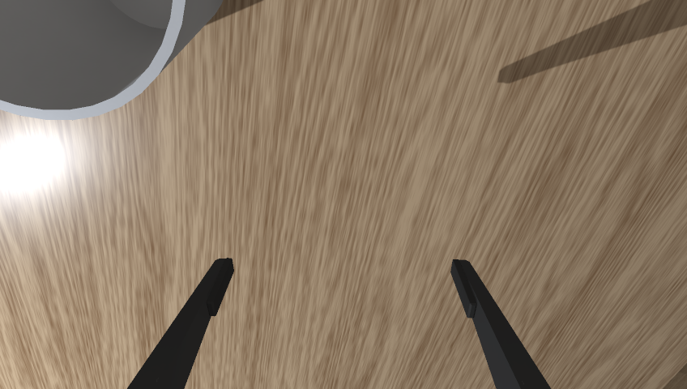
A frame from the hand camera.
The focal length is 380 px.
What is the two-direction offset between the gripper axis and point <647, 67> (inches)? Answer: To center point <647, 67> on the tool axis, the gripper moves 5.8 in right and 2.0 in up.
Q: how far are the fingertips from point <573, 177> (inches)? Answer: From the end effector fingertips to point <573, 177> it is 6.2 in.
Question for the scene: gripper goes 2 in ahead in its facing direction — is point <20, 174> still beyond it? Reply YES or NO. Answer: YES
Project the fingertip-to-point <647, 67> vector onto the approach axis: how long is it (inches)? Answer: Along where the gripper points, the separation between its tips and point <647, 67> is 3.4 in.
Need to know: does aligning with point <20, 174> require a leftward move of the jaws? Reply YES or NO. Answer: YES
